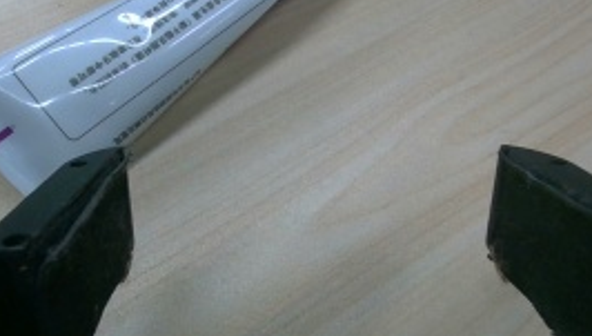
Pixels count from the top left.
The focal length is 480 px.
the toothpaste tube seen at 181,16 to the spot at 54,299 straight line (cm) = 8.9
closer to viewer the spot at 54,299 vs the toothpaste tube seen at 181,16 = spot at 54,299
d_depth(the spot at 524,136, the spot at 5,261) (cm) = 9.3
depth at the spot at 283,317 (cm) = 12.0
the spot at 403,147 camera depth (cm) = 14.8
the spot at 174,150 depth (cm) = 14.0
